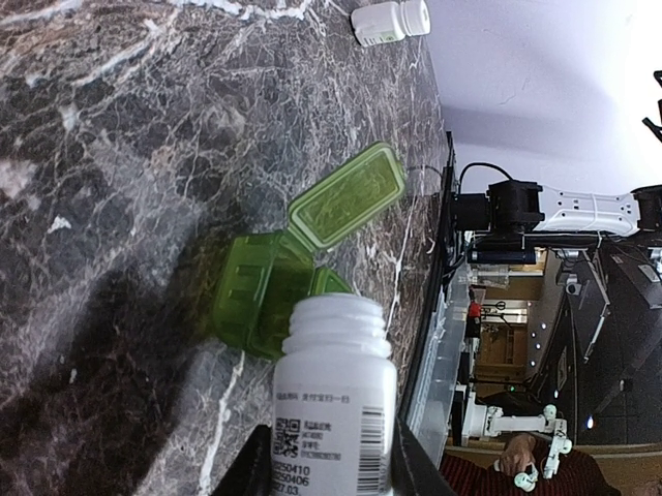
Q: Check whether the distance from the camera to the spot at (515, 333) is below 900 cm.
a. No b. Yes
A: b
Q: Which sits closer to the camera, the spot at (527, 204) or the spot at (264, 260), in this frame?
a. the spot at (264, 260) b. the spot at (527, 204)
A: a
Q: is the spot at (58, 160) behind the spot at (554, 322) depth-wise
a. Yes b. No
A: b
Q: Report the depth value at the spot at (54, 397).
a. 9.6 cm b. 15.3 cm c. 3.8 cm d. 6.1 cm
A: d
